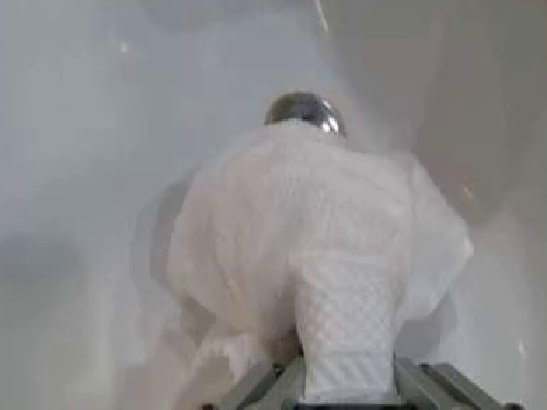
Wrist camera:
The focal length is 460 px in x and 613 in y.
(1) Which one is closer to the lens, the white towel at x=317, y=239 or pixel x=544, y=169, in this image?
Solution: The white towel at x=317, y=239, I think.
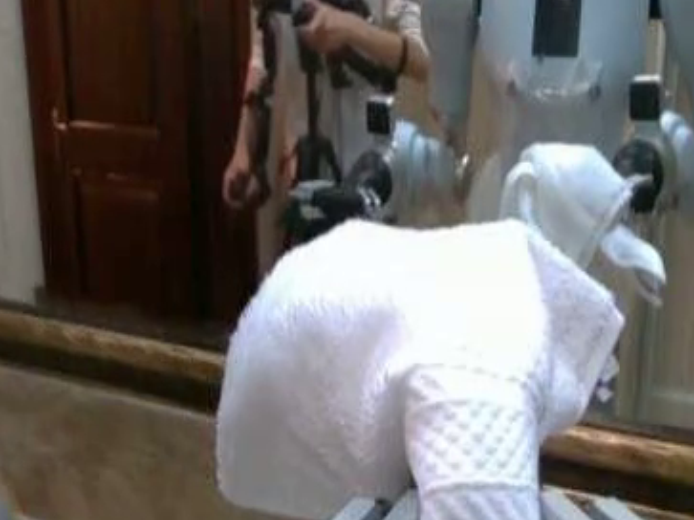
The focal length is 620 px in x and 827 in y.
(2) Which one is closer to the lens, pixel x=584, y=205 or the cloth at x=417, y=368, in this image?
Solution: The cloth at x=417, y=368, I think.
